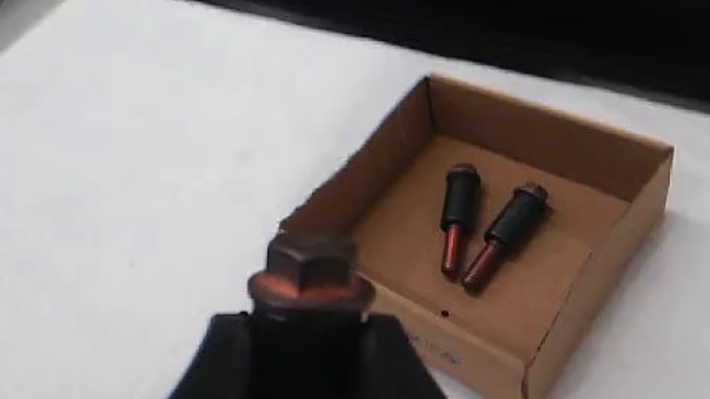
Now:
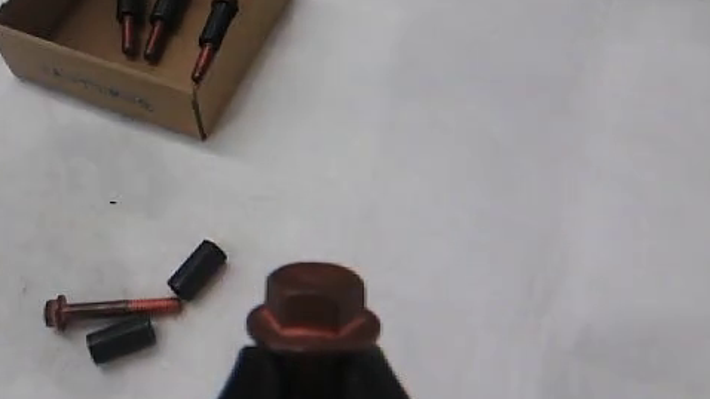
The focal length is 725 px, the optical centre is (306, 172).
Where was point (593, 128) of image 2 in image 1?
out of view
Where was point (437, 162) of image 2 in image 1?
out of view
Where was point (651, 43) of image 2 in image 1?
out of view
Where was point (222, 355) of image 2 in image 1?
out of view
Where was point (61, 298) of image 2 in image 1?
out of view
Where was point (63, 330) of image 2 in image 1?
out of view
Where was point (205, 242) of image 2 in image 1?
out of view
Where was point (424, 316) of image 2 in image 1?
out of view
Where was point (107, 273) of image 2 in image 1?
out of view
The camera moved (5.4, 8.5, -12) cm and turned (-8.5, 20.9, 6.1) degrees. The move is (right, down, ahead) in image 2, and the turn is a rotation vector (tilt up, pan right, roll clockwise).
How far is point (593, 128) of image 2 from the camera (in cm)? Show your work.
Same point in image 1: out of view, so can't triangulate
Depth ~ 47.6 cm
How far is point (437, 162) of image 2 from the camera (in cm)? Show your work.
Same point in image 1: out of view, so can't triangulate
Depth ~ 46.6 cm
